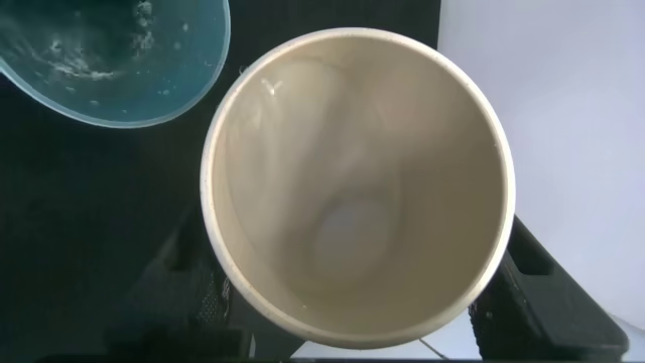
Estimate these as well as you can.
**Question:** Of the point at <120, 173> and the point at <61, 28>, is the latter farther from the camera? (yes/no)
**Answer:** no

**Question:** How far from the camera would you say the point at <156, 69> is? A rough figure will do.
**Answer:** 153 mm

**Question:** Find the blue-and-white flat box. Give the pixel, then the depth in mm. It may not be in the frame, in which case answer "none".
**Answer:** none

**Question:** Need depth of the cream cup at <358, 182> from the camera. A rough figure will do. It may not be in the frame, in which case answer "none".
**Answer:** 120 mm

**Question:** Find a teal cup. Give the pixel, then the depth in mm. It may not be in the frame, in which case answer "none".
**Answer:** <121, 61>, 174 mm

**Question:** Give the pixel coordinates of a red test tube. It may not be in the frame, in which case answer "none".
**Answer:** none

